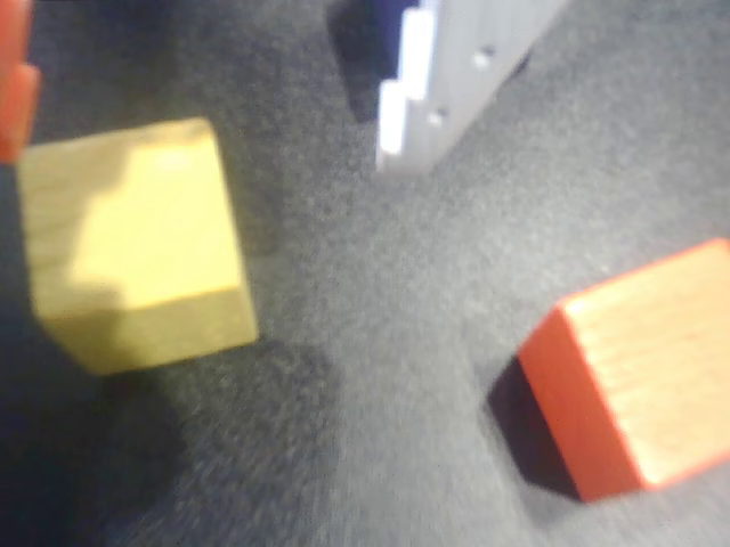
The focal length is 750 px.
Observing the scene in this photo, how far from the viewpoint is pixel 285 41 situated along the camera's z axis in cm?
14.1

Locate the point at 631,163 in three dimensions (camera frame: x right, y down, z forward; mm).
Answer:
(44, -20, 136)

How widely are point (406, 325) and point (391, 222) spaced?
0.019 m

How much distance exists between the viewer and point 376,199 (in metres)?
0.131

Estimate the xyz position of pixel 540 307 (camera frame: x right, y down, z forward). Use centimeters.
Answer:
(2.5, 0.6, 12.6)

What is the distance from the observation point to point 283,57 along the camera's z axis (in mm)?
140

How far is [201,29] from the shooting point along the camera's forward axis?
5.53 inches

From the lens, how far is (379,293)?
125mm

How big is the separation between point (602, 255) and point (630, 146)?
2.3cm

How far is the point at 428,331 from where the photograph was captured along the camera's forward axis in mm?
124

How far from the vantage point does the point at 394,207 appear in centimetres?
13.1

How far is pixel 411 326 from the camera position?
0.124 meters

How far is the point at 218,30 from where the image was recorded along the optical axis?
0.461 feet

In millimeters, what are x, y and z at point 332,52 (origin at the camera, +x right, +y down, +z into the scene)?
(-11, -41, 141)
